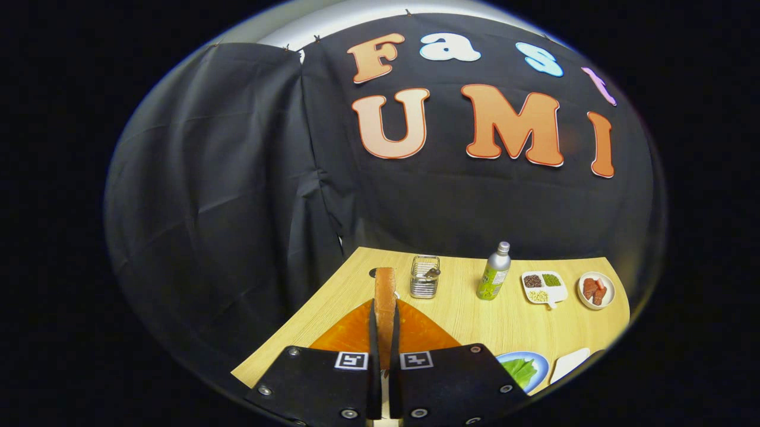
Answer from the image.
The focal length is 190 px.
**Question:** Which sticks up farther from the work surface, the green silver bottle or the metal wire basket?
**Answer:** the green silver bottle

